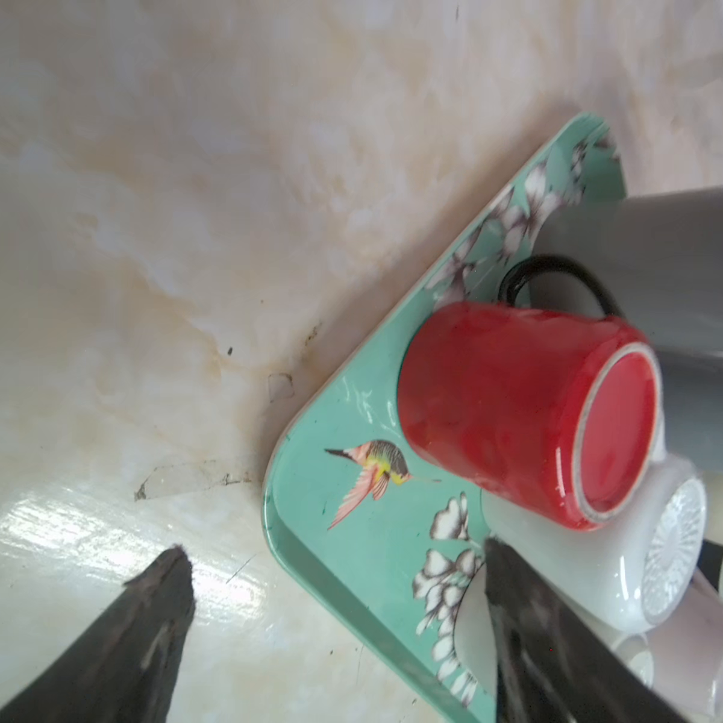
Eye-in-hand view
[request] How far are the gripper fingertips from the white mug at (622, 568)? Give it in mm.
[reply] Something like 165 millimeters.
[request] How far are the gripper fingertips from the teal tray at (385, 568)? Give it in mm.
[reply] Something like 152 millimeters.
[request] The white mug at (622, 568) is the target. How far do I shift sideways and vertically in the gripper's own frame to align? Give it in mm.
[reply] The sideways and vertical offset from the gripper's axis to the white mug at (622, 568) is 132 millimeters right and 79 millimeters down.
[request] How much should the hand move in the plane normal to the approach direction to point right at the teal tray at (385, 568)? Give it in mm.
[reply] Move the gripper 30 millimeters right and 119 millimeters down.
